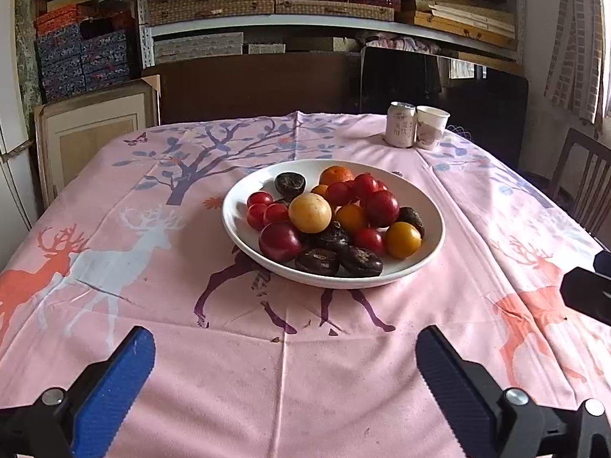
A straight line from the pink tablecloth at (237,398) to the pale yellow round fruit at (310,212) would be 17.9 cm long.
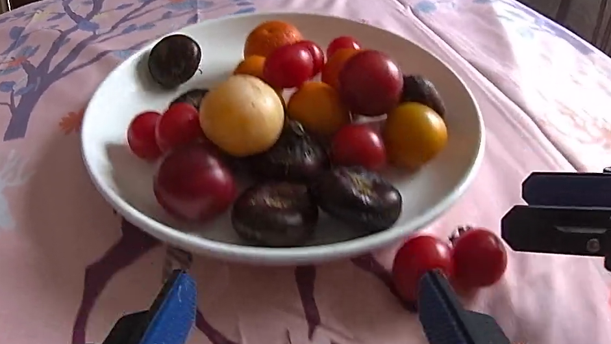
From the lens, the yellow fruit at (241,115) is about 18.4 cm away.
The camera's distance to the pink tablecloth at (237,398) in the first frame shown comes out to 21.0 cm.
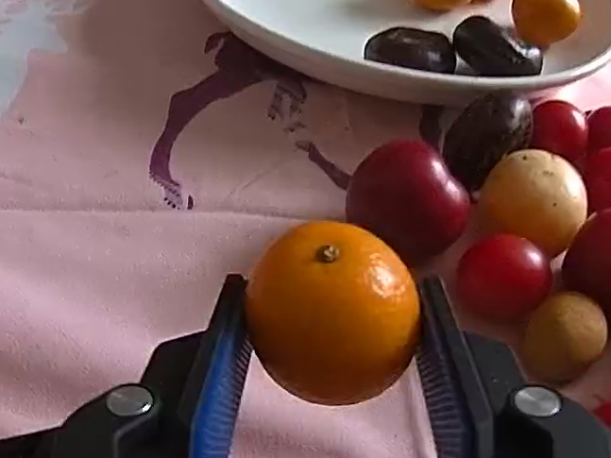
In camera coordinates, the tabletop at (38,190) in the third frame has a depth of 20.8 cm.
